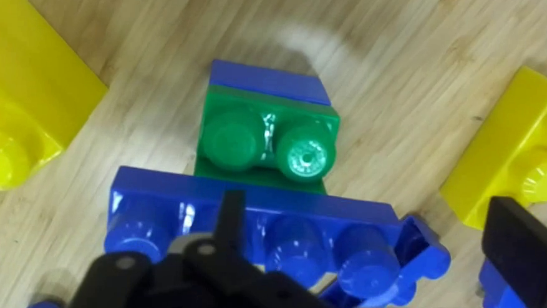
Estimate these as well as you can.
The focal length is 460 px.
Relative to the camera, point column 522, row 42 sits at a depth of 266 millimetres.
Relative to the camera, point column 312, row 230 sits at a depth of 194 millimetres.
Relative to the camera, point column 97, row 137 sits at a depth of 274 millimetres.
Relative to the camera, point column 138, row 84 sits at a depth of 260 millimetres.
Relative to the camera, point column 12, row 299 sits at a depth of 328 millimetres.
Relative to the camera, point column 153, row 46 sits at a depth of 250 millimetres.
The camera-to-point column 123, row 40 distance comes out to 247 millimetres.
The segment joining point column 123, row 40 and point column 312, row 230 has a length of 145 millimetres.
